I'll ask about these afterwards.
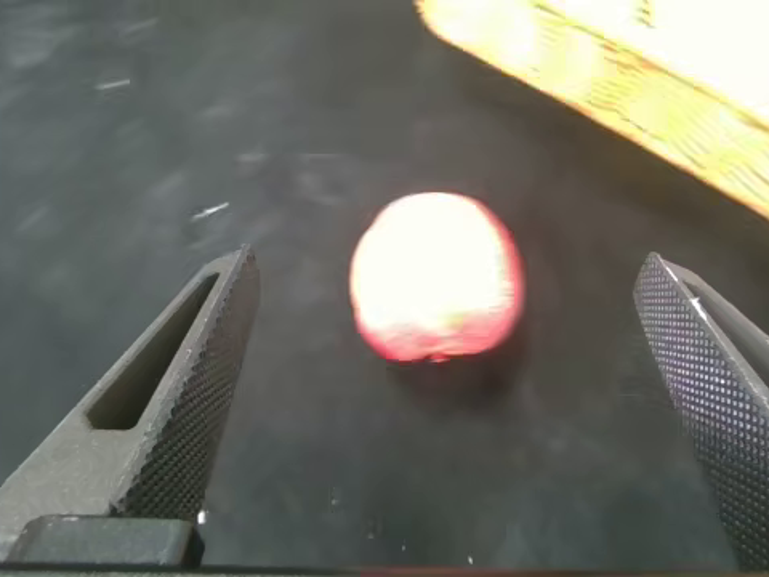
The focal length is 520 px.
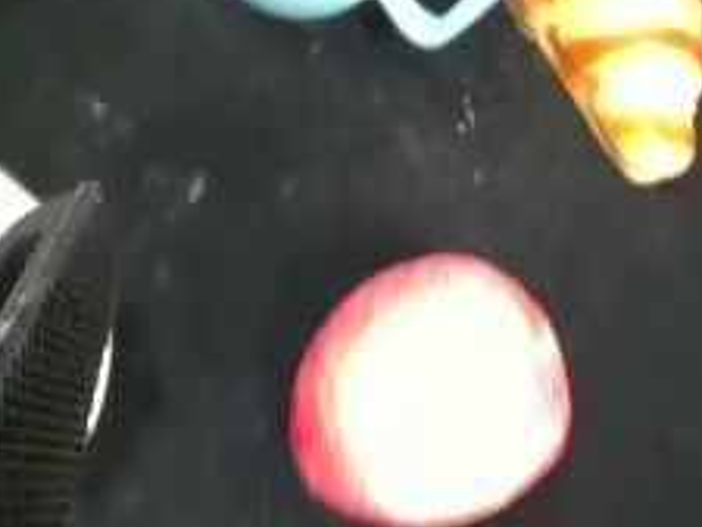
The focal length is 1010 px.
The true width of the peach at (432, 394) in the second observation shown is 7.4 centimeters.
